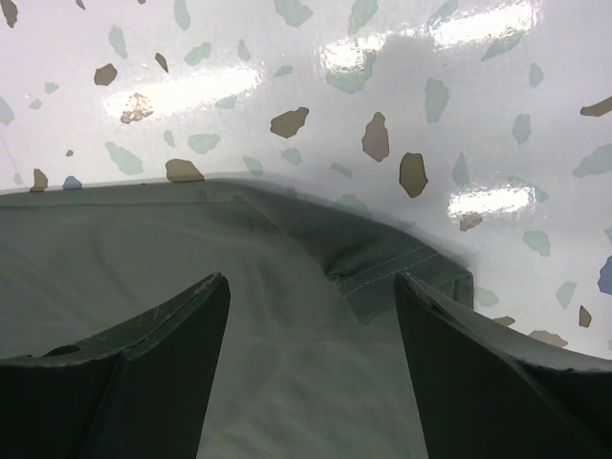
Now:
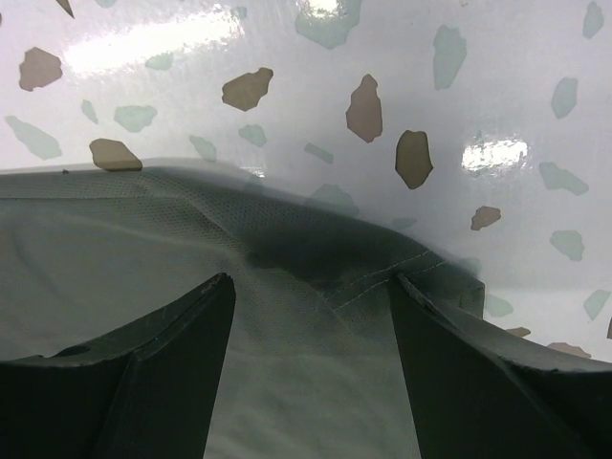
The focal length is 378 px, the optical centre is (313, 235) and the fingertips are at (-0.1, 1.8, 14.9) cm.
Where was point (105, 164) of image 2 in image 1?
[175, 178]
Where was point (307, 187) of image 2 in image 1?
[332, 195]
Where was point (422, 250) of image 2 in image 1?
[421, 244]
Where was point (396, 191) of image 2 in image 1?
[400, 199]
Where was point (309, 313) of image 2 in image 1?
[329, 302]
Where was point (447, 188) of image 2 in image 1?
[439, 197]
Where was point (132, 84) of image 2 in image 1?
[204, 118]
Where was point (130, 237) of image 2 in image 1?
[188, 236]
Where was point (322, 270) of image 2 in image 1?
[337, 262]
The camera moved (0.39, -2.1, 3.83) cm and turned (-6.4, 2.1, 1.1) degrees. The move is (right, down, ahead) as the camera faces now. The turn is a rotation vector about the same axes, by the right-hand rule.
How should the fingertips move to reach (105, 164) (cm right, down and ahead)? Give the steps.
In image 1: (175, 178)
Lens distortion: small
Without the rotation = (175, 178) rotated by (6.4, -2.1, -1.1) degrees = (154, 136)
Parallax in x = 154 - 105 = 49 px
Pixels from centre = 154 - 313 = -159 px
Depth = (focal length * move right - pixels from centre * move ahead) / parallax = (378 * 0.39 - (-159) * 3.83) / 49 = (147.42 - (-608.97)) / 49 = 756.39 / 49 = 15.4 cm
Right of the camera = (x - centre x) * depth / focal length = (105 - 313) * 15.4 / 378 = -8.5 cm
Down from the camera = (y - centre y) * depth / focal length = (164 - 235) * 15.4 / 378 = -2.9 cm
From the fingertips = (right, down, depth) - fingertips = (-8.5, -2.9, 15.4) - (-0.1, 1.8, 14.9) = (-8.4, -4.7, 0.5) cm
Would the fingertips close on that exact spot? no
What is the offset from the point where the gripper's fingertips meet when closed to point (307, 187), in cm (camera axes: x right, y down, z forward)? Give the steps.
In image 1: (332, 195)
Lens distortion: small
Without the rotation = (332, 195) rotated by (6.4, -2.1, -1.1) degrees = (317, 151)
Parallax in y = 151 - 187 = -36 px
Pixels from centre = 151 - 235 = -84 px
Depth = (focal length * move down - pixels from centre * move ahead) / parallax = (378 * (-2.1) - (-84) * 3.83) / (-36) = (-793.8 - (-321.72)) / (-36) = -472.08 / (-36) = 13.1 cm
Right of the camera = (x - centre x) * depth / focal length = (307 - 313) * 13.1 / 378 = -0.2 cm
Down from the camera = (y - centre y) * depth / focal length = (187 - 235) * 13.1 / 378 = -1.7 cm
From the fingertips = (right, down, depth) - fingertips = (-0.2, -1.7, 13.1) - (-0.1, 1.8, 14.9) = (-0.1, -3.5, -1.8) cm
Would the fingertips close on that exact spot? no
